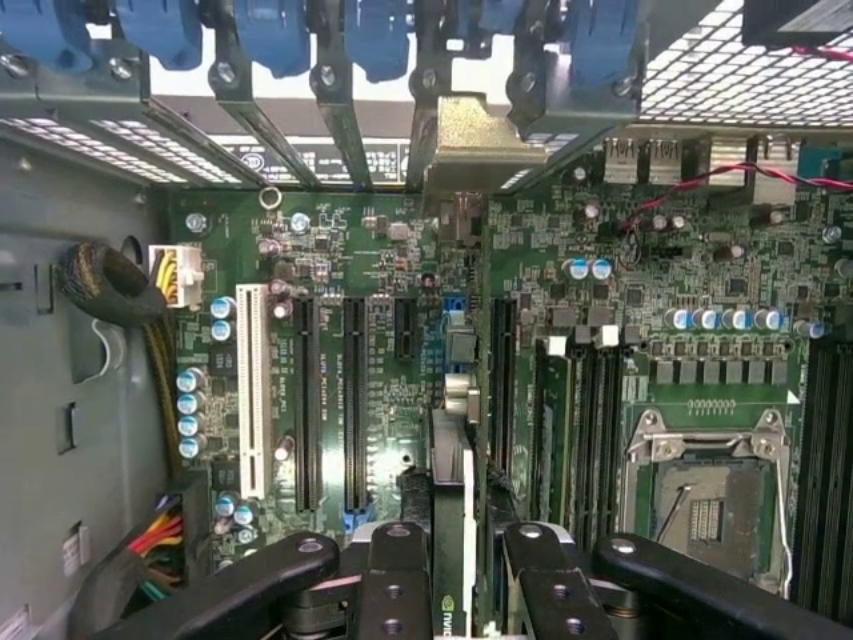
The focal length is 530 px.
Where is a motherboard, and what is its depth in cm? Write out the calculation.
Pixel: (615, 350)
Edge pixels: (178, 352), (805, 383)
Size in the image = √((805 − 178)² + (383 − 352)²) = 628 px
Physical size ≈ 27.3 cm
Depth = focal length × physical size ÷ size in the image = 530 × 27.3 ÷ 628 = 23.0 cm
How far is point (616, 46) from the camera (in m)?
0.096
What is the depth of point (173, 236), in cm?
21.1
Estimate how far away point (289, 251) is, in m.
0.214
